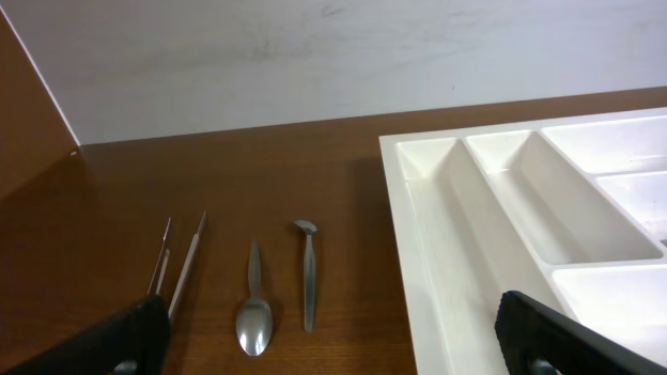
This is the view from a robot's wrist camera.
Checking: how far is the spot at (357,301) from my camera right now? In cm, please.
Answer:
I'd say 29 cm.
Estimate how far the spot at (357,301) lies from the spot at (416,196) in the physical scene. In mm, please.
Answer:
Roughly 161 mm.
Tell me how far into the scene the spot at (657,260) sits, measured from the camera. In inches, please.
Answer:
The spot at (657,260) sits about 9 in away.
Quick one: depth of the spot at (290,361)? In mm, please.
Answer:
Estimated at 250 mm.
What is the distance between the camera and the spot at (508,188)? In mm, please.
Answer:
Somewhere near 390 mm.
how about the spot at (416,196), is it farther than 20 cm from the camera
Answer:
Yes.
